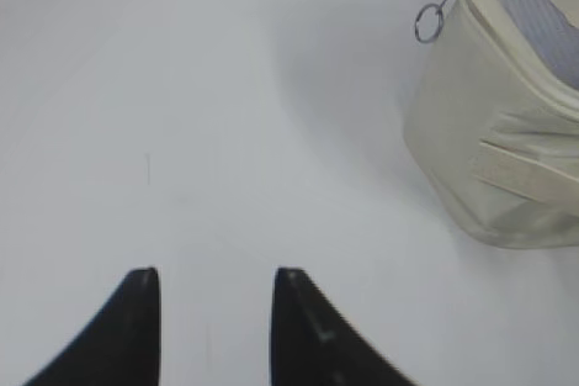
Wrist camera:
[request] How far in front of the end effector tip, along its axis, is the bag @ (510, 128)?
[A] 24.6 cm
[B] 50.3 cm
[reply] [A] 24.6 cm
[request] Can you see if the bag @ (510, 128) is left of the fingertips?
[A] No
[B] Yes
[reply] [A] No
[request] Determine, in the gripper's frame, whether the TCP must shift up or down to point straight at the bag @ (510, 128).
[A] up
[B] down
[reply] [B] down
